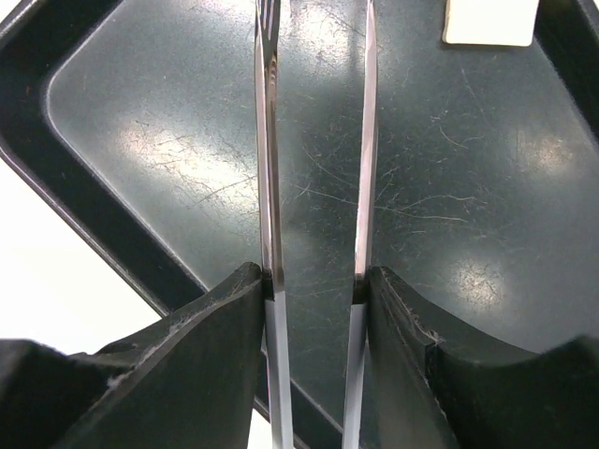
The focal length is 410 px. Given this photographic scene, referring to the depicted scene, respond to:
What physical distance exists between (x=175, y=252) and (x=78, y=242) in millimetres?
56

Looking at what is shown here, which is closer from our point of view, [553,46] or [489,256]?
[553,46]

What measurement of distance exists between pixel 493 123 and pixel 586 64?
44 millimetres

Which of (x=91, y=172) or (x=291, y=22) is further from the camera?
(x=91, y=172)

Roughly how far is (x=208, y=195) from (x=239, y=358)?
12.9cm

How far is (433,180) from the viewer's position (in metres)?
0.205

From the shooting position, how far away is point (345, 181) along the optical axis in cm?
20.9

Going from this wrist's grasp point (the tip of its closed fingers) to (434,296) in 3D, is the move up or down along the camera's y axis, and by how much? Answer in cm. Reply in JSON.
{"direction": "down", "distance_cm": 2.3}

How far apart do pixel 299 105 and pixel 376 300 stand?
118mm

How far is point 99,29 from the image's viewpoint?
0.195 metres

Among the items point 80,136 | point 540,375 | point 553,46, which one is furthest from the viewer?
point 80,136

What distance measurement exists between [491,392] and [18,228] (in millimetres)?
259

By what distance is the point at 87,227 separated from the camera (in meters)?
0.204

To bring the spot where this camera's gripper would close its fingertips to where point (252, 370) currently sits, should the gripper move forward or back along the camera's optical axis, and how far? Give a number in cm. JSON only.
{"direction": "back", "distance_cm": 3.0}

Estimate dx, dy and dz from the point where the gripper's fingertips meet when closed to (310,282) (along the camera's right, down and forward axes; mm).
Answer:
(1, 15, 79)

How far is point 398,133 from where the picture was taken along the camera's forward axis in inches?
7.85

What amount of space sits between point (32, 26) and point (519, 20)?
209mm

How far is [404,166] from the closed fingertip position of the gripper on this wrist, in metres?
0.087

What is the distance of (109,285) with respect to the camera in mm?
240

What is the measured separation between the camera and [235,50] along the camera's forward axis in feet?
0.634

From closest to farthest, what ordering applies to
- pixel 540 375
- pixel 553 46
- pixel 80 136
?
pixel 540 375, pixel 553 46, pixel 80 136

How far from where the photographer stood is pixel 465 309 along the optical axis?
22.7cm

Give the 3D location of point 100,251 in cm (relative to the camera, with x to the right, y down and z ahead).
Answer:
(-9.7, 1.3, 20.5)

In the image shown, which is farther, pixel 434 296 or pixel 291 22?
pixel 434 296

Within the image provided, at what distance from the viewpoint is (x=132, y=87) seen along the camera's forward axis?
0.202 meters

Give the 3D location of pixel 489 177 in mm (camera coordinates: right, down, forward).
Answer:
(98, -24, 202)

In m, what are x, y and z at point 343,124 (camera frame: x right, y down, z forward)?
(0.022, -0.049, 0.200)
